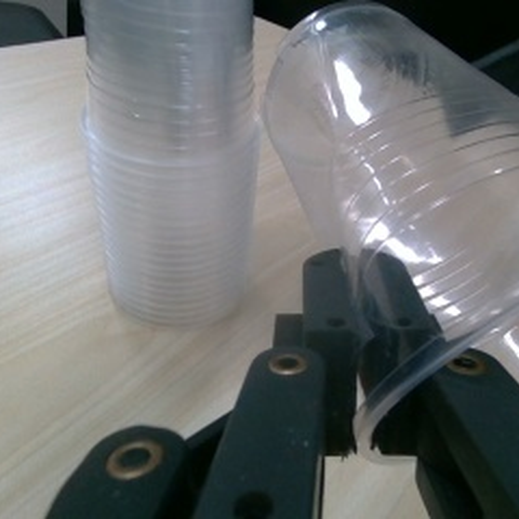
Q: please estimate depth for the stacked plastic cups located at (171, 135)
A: Looks like 164 millimeters.
